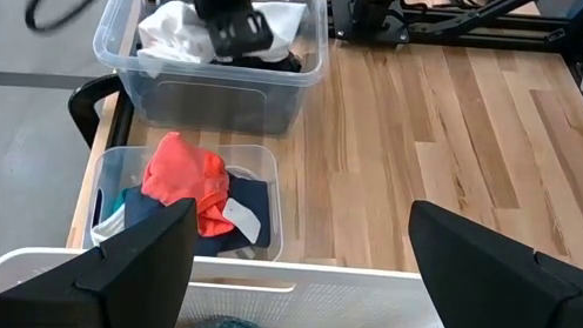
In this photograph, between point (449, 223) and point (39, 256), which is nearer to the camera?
point (449, 223)

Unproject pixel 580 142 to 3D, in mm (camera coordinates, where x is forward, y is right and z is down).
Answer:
(612, 451, -33)

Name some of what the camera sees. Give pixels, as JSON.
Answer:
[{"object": "small clear tub", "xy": [247, 161]}]

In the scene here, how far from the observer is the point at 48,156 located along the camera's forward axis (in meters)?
1.365

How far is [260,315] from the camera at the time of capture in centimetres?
34.2

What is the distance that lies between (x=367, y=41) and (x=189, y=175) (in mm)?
414

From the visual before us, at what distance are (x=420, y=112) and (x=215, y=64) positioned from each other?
34.0cm

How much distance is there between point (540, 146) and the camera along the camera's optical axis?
0.599 meters

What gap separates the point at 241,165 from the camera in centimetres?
51.3

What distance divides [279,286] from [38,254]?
6.47 inches

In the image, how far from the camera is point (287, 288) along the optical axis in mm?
281

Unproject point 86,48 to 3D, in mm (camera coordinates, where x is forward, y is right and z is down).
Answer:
(1643, -918, -516)

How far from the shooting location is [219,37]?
358 mm

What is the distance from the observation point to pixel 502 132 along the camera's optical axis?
1.979 feet

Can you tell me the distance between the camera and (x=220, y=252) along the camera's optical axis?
0.408 m

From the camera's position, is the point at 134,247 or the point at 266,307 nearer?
the point at 134,247

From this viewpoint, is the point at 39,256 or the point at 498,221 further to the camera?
the point at 498,221

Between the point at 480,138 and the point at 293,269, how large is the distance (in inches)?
18.39
